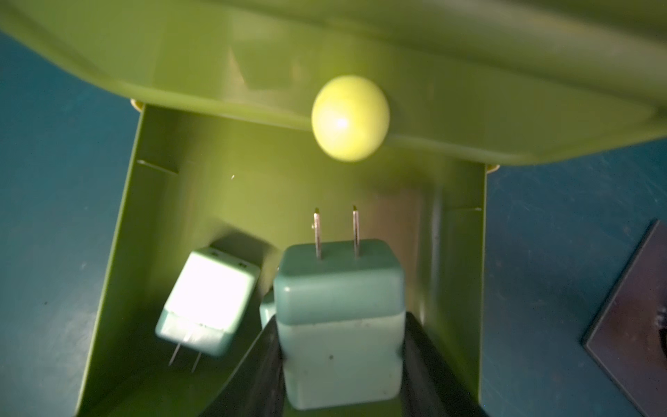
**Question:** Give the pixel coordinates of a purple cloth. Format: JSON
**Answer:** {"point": null}

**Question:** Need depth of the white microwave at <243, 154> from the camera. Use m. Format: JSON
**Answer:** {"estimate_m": null}

